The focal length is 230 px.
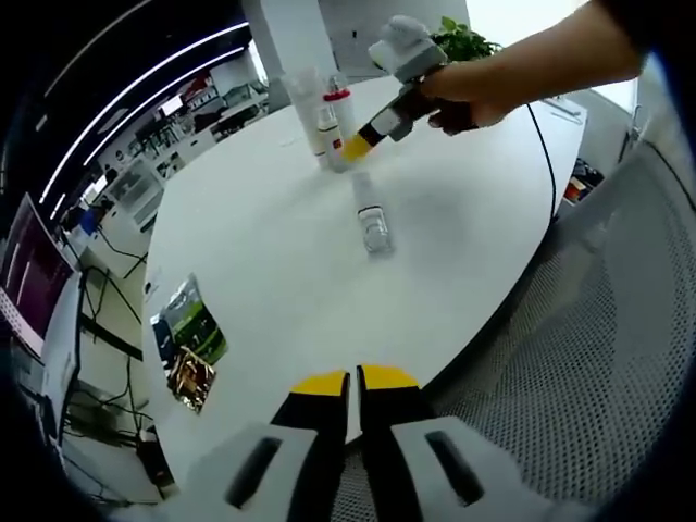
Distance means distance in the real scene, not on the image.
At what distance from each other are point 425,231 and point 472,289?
0.288ft

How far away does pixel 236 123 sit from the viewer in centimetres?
200.0

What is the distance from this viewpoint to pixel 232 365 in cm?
19.6

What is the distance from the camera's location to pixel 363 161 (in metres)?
0.38

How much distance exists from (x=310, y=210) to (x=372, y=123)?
15.2cm

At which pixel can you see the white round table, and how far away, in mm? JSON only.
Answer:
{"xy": [273, 273], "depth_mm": 259}

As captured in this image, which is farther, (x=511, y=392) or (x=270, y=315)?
(x=270, y=315)

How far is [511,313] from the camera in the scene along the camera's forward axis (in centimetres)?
17.4

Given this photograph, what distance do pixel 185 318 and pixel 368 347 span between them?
0.24 metres

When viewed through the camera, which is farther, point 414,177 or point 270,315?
point 414,177

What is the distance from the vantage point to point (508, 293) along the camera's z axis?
0.18 m

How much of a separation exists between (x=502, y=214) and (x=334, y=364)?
0.851 ft

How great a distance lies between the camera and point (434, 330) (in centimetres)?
18.2

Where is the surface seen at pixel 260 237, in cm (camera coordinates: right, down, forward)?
(-12.9, -3.3, 30.6)

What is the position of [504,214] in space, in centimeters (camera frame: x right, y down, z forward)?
(19.2, -5.9, 24.0)

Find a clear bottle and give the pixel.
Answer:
[373,221]

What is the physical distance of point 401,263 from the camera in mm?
230

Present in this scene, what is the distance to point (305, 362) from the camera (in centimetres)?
18.8
